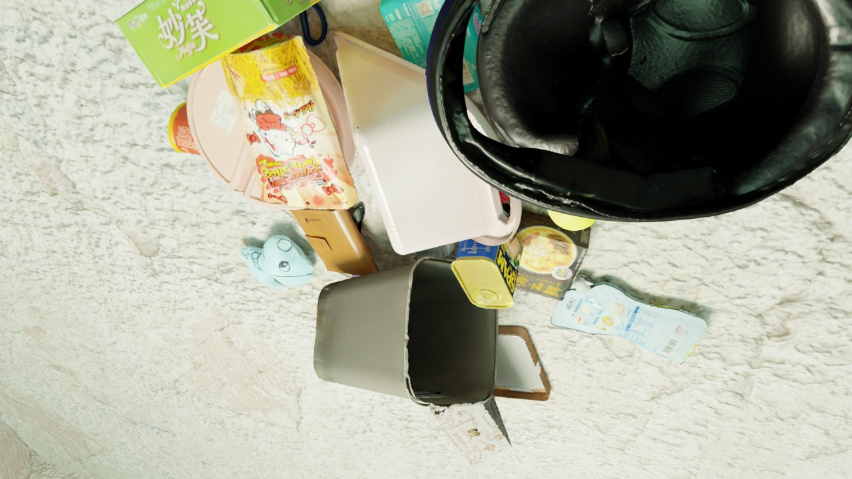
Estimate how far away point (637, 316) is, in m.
0.837
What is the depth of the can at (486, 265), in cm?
73.9
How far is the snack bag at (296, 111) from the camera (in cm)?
69.9
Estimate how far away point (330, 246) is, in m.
0.919
